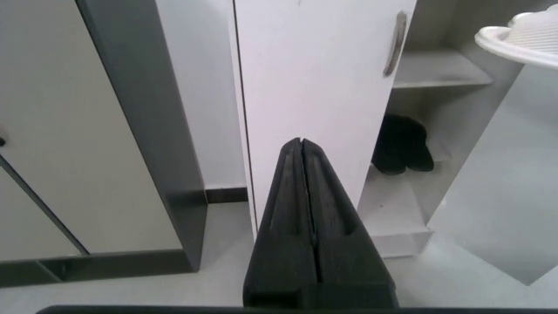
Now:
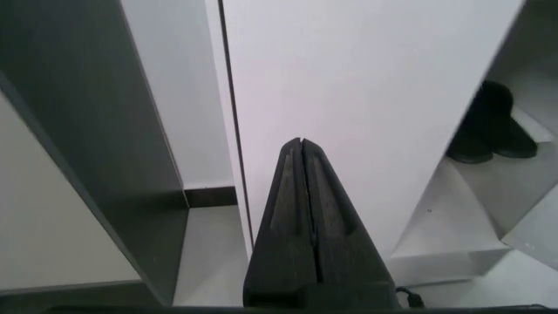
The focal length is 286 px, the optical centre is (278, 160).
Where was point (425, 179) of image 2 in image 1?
[361, 184]
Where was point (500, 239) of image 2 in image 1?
[426, 224]
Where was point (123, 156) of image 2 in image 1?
[174, 168]
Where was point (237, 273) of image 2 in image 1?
[245, 250]
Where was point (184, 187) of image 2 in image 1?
[205, 187]
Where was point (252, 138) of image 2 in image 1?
[256, 162]
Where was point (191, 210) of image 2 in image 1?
[209, 205]
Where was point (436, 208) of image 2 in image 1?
[386, 203]
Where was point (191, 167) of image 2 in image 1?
[211, 171]
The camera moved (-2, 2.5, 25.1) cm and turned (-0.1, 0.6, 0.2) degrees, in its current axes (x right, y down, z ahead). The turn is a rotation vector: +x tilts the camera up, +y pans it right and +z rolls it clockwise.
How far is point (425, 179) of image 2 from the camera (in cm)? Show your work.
In image 1: (361, 184)
Lens distortion: small
Without the rotation = (361, 184) rotated by (0.1, -0.6, -0.2) degrees = (358, 183)
Disparity in x = 358 - 425 = -67 px
Pixels from centre = 358 - 278 = 80 px
Depth = (focal length * move right - pixels from centre * move ahead) / disparity = (286 * (-2) - 80 * 25.1) / (-67) = (-572 - 2008) / (-67) = -2580 / (-67) = 38.5 cm
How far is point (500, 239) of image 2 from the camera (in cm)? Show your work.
In image 1: (426, 224)
Lens distortion: small
Without the rotation = (426, 224) rotated by (0.1, -0.6, -0.2) degrees = (422, 223)
Disparity in x = 422 - 500 = -78 px
Pixels from centre = 422 - 278 = 144 px
Depth = (focal length * move right - pixels from centre * move ahead) / disparity = (286 * (-2) - 144 * 25.1) / (-78) = (-572 - 3614.4) / (-78) = -4186.4 / (-78) = 53.7 cm
